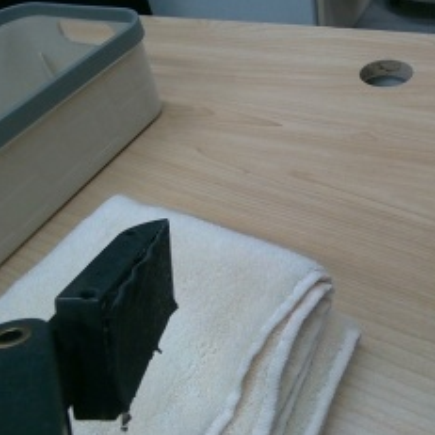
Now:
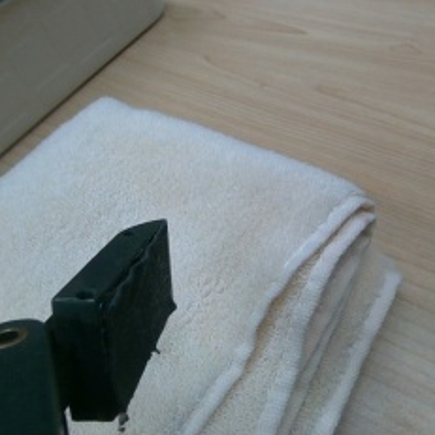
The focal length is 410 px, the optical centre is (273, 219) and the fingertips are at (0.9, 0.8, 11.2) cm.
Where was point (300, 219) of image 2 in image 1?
[273, 292]
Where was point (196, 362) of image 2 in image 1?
[196, 410]
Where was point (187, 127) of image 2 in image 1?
[184, 219]
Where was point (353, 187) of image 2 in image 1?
[313, 264]
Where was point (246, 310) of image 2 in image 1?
[233, 365]
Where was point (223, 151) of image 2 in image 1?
[213, 239]
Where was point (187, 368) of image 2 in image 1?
[189, 414]
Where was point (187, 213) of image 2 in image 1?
[186, 290]
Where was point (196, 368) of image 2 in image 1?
[196, 414]
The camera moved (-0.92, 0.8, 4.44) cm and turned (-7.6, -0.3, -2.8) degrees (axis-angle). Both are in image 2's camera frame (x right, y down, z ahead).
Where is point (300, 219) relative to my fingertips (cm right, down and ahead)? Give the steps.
Same point in image 1: (273, 292)
Lens distortion: small
With the camera's turn undone = (273, 292) rotated by (7.6, 0.3, 2.8) degrees = (273, 237)
Disparity in x = 273 − 300 = -27 px
Pixels from centre = 273 − 273 = 0 px
Depth = (focal length × move right − pixels from centre × move ahead) ÷ disparity = (410 × (-0.92) − 0 × 4.44) ÷ (-27) = (-377.2 − 0) ÷ (-27) = -377.2 ÷ (-27) = 14.0 cm
Right of the camera = (x − centre x) × depth ÷ focal length = (300 − 273) × 14.0 ÷ 410 = 0.9 cm
Down from the camera = (y − centre y) × depth ÷ focal length = (219 − 219) × 14.0 ÷ 410 = 0.0 cm
Offset = (right, down, depth) − fingertips = (0.9, 0.0, 14.0) − (0.9, 0.8, 11.2) = (0.0, -0.8, 2.8) cm
Between the fingers? no
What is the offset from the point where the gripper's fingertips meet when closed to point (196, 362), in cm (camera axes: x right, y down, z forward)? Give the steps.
Same point in image 1: (196, 410)
Lens distortion: small
With the camera's turn undone = (196, 410) rotated by (7.6, 0.3, 2.8) degrees = (195, 344)
Disparity in y = 344 − 362 = -18 px
Pixels from centre = 344 − 219 = 125 px
Depth = (focal length × move down − pixels from centre × move ahead) ÷ disparity = (410 × 0.8 − 125 × 4.44) ÷ (-18) = (328 − 555) ÷ (-18) = -227 ÷ (-18) = 12.6 cm
Right of the camera = (x − centre x) × depth ÷ focal length = (196 − 273) × 12.6 ÷ 410 = -2.4 cm
Down from the camera = (y − centre y) × depth ÷ focal length = (362 − 219) × 12.6 ÷ 410 = 4.4 cm
Offset = (right, down, depth) − fingertips = (-2.4, 4.4, 12.6) − (0.9, 0.8, 11.2) = (-3.3, 3.6, 1.4) cm
Between the fingers? no
